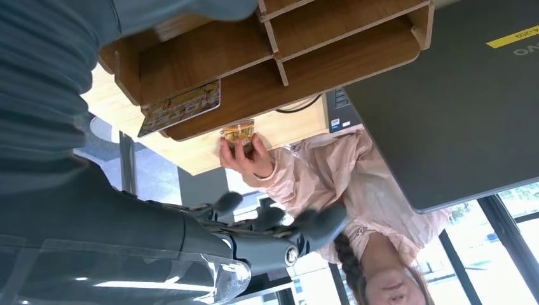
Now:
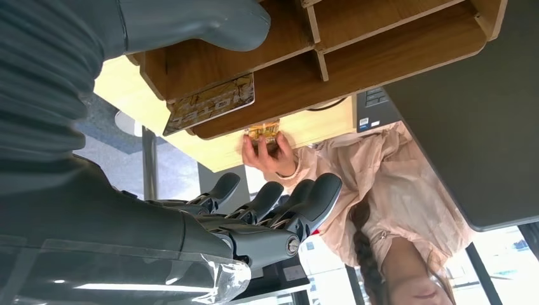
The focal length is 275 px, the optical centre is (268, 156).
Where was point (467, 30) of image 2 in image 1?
[404, 41]
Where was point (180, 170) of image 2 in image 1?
[160, 176]
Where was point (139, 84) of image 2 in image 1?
[113, 91]
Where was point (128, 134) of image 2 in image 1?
[105, 140]
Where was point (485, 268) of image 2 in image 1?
[460, 259]
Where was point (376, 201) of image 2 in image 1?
[352, 198]
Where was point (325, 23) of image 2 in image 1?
[282, 35]
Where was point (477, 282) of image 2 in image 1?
[454, 274]
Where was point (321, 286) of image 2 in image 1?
[307, 287]
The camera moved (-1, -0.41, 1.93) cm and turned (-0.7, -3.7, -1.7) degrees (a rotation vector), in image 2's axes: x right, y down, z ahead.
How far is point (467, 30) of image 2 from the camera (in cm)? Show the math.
In image 1: (404, 41)
Lens distortion: small
Without the rotation = (404, 41) rotated by (0.7, 3.7, 1.7) degrees = (431, 37)
Shift in x = 431 - 467 = -36 px
Pixels from centre = 431 - 268 = 163 px
Depth = (focal length × move right - pixels from centre × move ahead) / shift = (275 × (-1) - 163 × 1.93) / (-36) = (-275 - 314.59) / (-36) = -589.59 / (-36) = 16.4 cm
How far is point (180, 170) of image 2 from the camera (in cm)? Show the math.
In image 1: (160, 176)
Lens distortion: small
Without the rotation = (160, 176) rotated by (0.7, 3.7, 1.7) degrees = (180, 169)
Shift in y = 169 - 170 = -1 px, too small to triangulate
Estimated depth ≈ 245.8 cm
